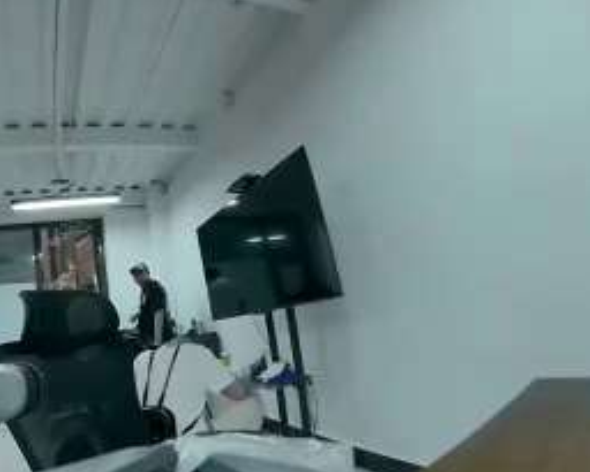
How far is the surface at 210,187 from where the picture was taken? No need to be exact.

~10 ft.

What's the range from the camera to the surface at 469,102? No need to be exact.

~4 ft.

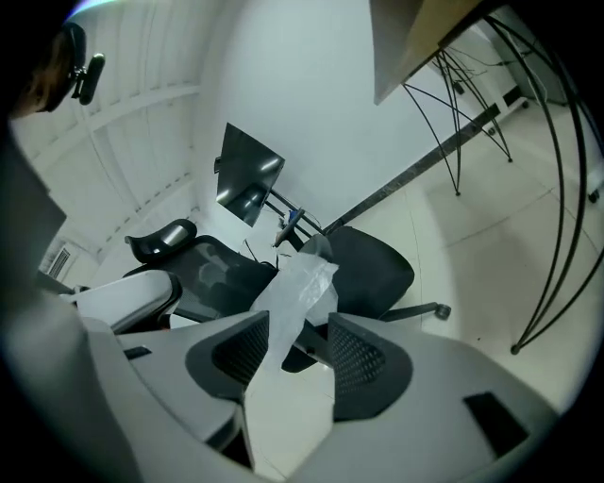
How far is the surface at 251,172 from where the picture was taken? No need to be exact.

~4 ft.

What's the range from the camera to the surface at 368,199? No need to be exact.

~5 ft.

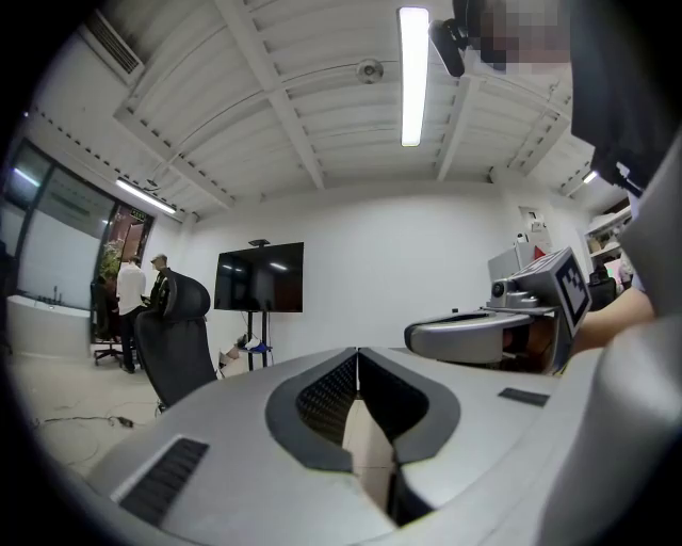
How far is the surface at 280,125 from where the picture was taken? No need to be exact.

~4 ft.

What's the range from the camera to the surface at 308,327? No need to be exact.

~6 ft.

